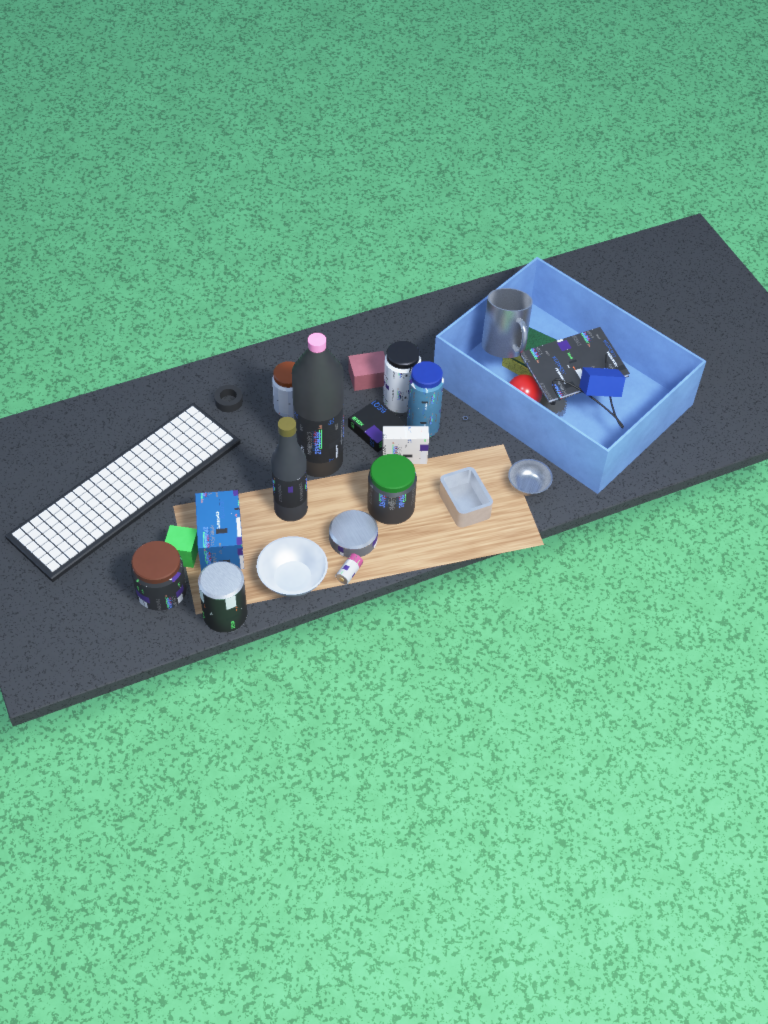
Of the two, the jar @ (391, 489) and point (395, 905), which is closest to the camera?
Answer:
The jar @ (391, 489) is closer to the camera.
Of the two, the bottle @ (319, 407) and point (326, 684), which is closest to the camera?
Answer:
The bottle @ (319, 407) is closer to the camera.
Of the two, the can @ (223, 596) and point (357, 870), which is closest to the camera?
Answer:
The can @ (223, 596) is closer to the camera.
Of the two, the mug @ (506, 322) and point (583, 533), which is closest to the camera?
Answer:
The mug @ (506, 322) is closer to the camera.
Which lies at a shorter distance from the camera: point (335, 870) or point (222, 607)?
Answer:
Point (222, 607) is the nearer one.
What depth does the camera see point (659, 926) at?
Answer:
Roughly 278 centimetres from the viewpoint.
How far apart, point to point, are the jar @ (391, 489) and the bottle @ (319, 407)?
Answer:
Around 19 centimetres, point to point.
Judging from the image, how far is the mug @ (506, 322) from the can @ (223, 596)?
Answer:
That's roughly 75 centimetres.
